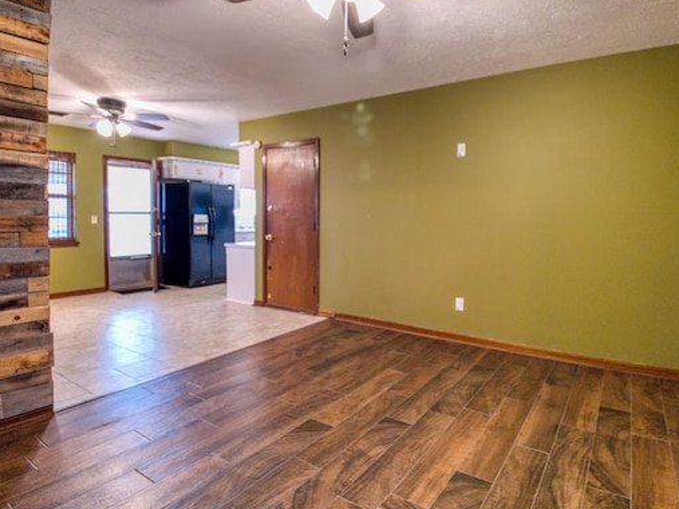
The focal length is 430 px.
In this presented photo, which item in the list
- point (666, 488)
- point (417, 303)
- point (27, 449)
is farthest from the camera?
point (417, 303)

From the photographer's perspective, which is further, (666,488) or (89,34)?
(89,34)

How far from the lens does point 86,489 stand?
6.41 ft

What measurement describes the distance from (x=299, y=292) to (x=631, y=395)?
11.5ft

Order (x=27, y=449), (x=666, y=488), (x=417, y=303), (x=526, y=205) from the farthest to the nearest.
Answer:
(x=417, y=303)
(x=526, y=205)
(x=27, y=449)
(x=666, y=488)

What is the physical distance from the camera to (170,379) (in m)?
3.19

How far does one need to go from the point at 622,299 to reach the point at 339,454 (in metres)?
2.53

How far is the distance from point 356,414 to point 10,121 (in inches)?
101

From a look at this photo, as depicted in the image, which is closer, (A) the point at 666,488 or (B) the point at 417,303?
(A) the point at 666,488

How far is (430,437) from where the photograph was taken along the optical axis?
2.35 meters

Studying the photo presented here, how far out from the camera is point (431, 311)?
4208mm

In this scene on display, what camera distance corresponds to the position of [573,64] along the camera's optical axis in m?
3.30

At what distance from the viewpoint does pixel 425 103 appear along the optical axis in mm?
4112

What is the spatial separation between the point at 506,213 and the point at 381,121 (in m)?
1.65

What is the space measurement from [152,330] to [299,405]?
2.47 meters

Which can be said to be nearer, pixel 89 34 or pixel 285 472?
pixel 285 472

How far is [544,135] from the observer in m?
3.47

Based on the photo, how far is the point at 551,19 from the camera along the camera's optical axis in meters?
2.62

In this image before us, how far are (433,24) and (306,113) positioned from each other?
8.26 ft

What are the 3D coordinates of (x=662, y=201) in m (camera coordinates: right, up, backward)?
(2.40, 0.39, -3.04)

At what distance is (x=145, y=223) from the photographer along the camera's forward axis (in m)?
7.33

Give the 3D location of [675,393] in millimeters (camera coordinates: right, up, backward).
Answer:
(2311, -951, -2844)

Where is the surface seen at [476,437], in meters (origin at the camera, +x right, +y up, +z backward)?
(0.75, -1.00, -2.34)
